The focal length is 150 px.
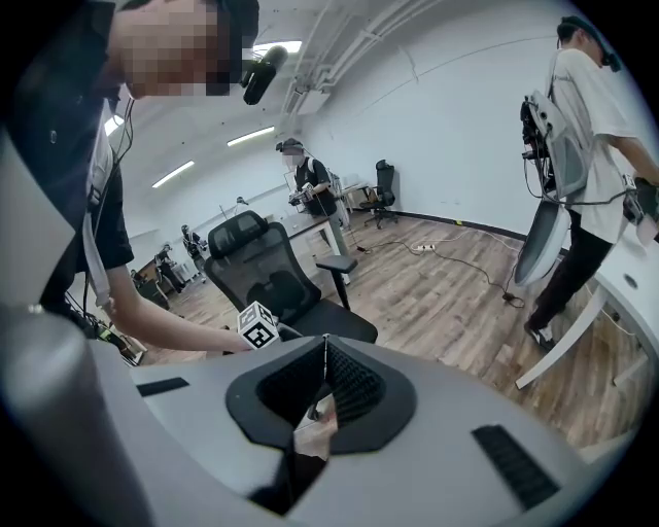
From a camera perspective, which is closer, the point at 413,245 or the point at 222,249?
the point at 222,249

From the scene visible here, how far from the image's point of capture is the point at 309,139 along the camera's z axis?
451.1cm

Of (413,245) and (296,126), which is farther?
(296,126)

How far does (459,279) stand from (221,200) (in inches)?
225.70

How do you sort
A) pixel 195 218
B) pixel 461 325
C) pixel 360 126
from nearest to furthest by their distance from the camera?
pixel 461 325 → pixel 360 126 → pixel 195 218

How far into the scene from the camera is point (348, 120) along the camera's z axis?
2669mm

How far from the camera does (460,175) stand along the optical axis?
5.046 ft

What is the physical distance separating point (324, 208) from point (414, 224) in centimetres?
169.6

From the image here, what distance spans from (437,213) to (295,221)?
7.242 ft

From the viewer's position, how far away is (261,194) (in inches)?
179.60

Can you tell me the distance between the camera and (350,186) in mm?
3265

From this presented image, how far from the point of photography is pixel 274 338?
0.32 m

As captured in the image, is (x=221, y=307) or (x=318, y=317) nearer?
(x=318, y=317)

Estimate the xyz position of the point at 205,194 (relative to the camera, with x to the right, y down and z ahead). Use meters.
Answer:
(-3.786, -2.044, 3.746)

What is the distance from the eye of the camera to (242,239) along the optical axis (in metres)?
0.81

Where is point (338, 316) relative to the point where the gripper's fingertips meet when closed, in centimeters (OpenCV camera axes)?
(4.5, 22.2, 64.4)

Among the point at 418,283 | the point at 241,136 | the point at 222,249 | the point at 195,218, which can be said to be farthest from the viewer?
the point at 195,218

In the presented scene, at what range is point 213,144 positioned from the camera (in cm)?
309.7

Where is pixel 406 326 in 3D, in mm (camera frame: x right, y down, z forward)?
(546, 473, 1015)

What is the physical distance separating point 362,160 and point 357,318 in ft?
11.34

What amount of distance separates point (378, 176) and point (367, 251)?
5.296ft

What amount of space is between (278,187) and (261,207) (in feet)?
2.86

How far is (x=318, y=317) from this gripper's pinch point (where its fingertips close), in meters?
0.75

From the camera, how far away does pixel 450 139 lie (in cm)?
138.2

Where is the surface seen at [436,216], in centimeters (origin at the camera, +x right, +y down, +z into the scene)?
(172.9, -73.7, 222.3)

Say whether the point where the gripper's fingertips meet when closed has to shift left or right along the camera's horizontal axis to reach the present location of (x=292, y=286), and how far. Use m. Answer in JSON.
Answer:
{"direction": "left", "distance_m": 0.217}

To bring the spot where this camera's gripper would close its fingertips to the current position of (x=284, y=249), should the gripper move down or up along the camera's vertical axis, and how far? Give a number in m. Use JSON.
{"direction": "up", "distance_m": 0.124}
